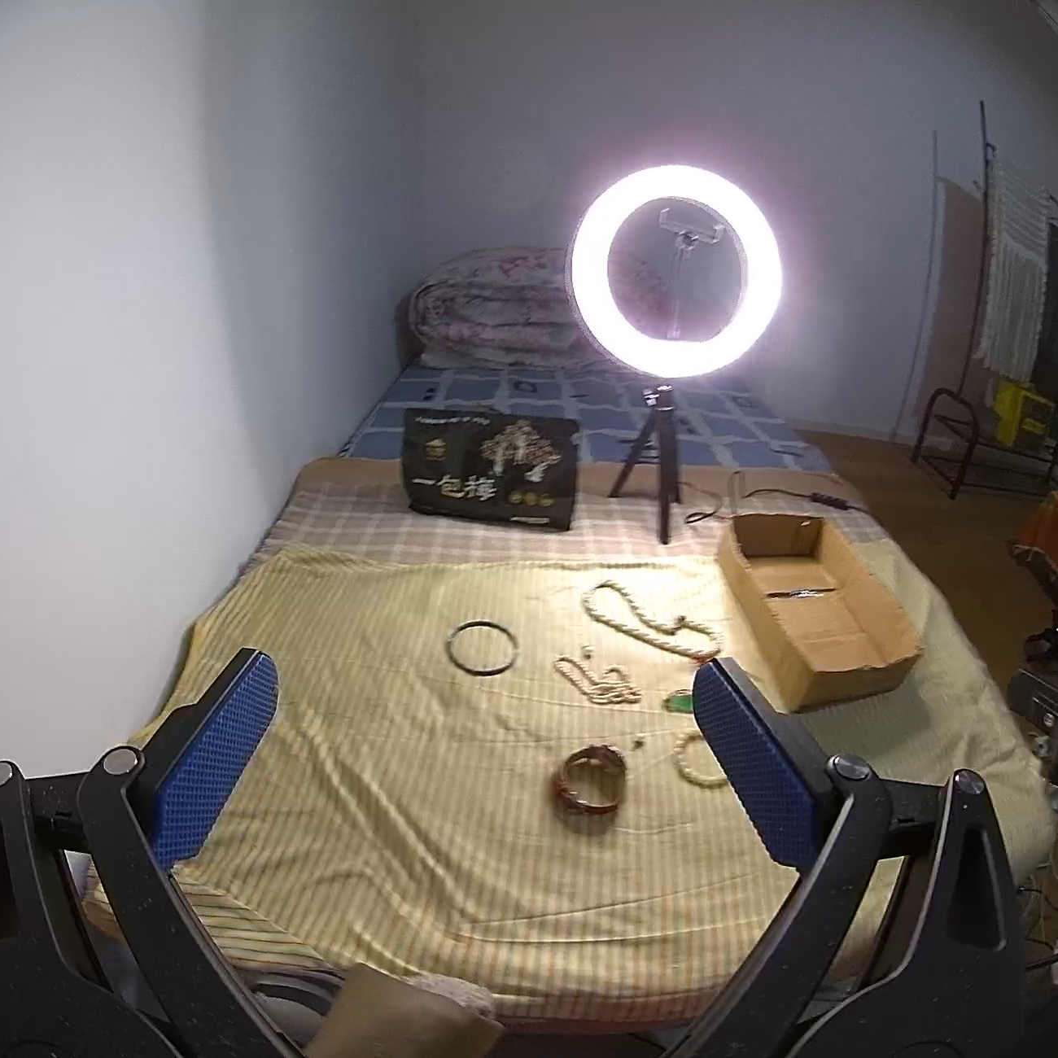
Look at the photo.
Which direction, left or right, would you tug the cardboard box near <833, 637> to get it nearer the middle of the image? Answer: Left.
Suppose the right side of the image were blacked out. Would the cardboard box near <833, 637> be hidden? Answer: Yes.
